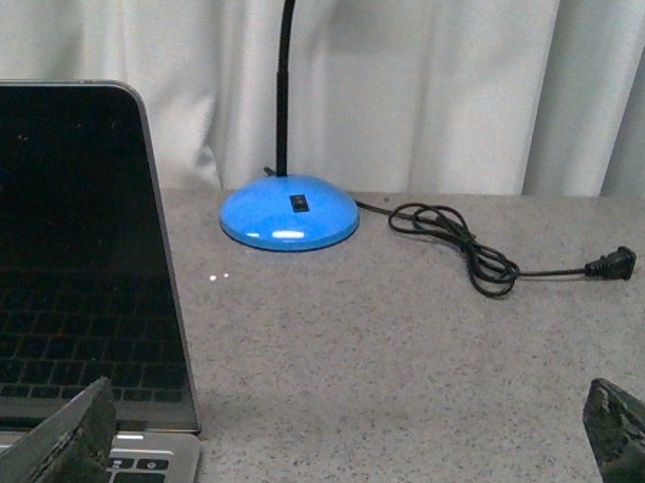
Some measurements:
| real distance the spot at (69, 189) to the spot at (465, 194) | 20.3 in |
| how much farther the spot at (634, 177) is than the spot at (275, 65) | 3.8 in |
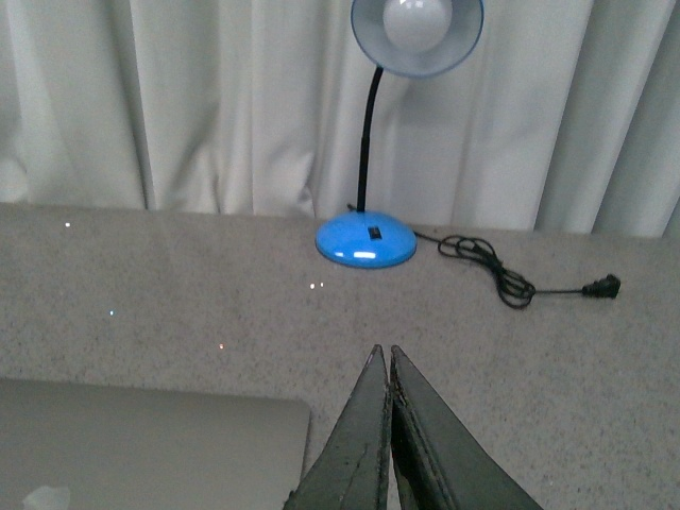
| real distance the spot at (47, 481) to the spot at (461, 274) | 18.0 in |
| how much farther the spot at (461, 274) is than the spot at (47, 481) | 10.2 in |
